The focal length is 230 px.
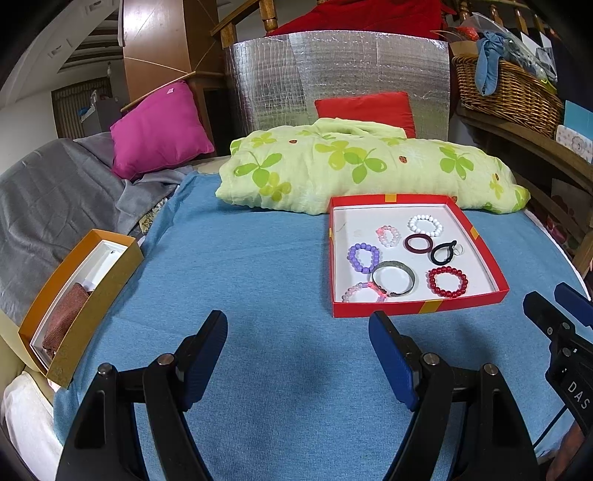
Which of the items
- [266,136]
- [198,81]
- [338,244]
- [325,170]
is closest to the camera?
[338,244]

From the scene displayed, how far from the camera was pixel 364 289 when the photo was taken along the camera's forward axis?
298mm

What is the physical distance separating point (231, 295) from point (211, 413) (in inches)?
6.83

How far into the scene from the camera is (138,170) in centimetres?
60.1

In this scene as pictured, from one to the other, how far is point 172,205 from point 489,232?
783 millimetres

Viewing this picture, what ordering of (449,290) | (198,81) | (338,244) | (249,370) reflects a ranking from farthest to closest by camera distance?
(198,81), (338,244), (449,290), (249,370)

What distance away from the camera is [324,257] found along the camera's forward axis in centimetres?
36.4

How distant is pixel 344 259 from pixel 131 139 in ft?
2.647

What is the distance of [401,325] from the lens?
0.246 meters

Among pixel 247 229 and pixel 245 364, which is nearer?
pixel 245 364

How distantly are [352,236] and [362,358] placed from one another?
220 millimetres

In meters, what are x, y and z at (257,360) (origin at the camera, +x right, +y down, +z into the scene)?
(-0.044, 0.123, 0.239)

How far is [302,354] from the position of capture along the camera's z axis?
0.241m

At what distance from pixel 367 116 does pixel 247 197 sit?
674mm

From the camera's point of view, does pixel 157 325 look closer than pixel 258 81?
Yes

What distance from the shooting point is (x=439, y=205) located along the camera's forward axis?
41.5cm

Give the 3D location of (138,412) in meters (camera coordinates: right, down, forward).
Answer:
(-0.206, 0.208, 0.188)

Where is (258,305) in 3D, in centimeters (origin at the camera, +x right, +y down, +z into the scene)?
(-5.1, 7.1, 30.5)

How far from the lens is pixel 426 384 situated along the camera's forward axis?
60 millimetres

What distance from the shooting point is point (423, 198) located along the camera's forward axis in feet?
1.374

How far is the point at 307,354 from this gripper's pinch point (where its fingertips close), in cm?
13.6

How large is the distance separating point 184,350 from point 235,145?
0.670 m

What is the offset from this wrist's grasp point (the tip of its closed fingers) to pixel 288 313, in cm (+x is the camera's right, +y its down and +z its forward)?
(-1.0, 4.2, 15.9)

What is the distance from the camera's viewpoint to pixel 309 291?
315 mm

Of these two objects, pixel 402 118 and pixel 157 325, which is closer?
pixel 157 325

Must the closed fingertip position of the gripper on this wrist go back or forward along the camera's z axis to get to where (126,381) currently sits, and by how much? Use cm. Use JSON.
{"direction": "back", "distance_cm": 7.2}

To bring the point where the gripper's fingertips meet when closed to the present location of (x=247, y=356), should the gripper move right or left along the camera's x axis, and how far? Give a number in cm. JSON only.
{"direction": "left", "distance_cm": 5.8}
